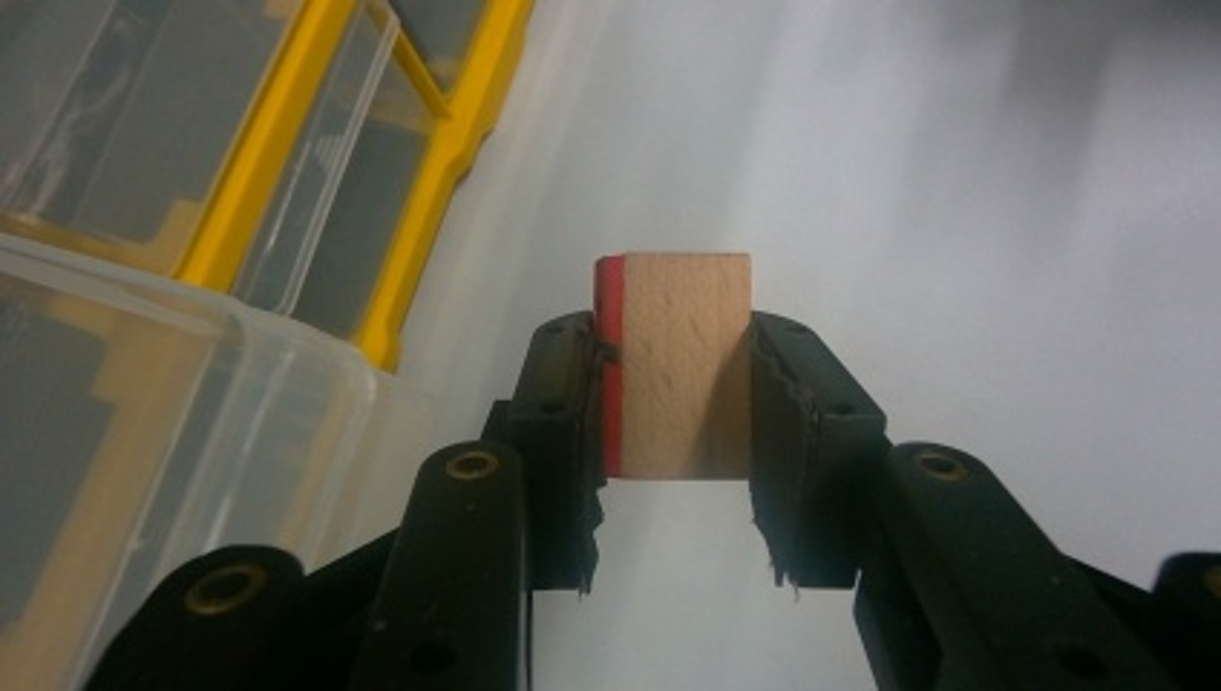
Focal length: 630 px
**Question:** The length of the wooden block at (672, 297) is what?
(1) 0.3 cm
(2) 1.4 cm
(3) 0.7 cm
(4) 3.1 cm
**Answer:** (4) 3.1 cm

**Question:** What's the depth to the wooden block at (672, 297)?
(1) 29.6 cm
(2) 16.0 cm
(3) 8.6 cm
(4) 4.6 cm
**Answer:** (3) 8.6 cm

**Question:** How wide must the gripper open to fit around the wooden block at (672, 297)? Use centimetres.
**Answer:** 1.8 cm

